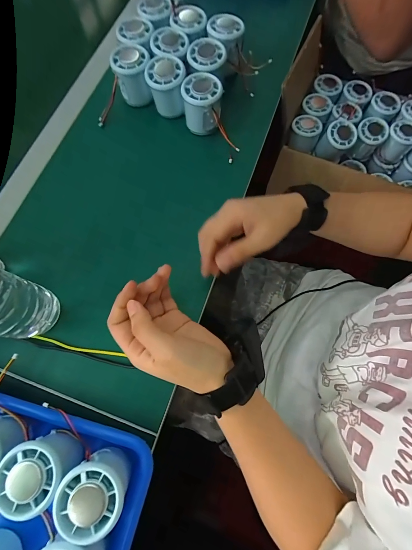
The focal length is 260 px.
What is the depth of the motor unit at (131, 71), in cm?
40.8
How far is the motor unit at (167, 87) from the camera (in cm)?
39.6
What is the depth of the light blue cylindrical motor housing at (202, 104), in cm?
38.1
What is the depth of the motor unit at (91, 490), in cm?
23.7
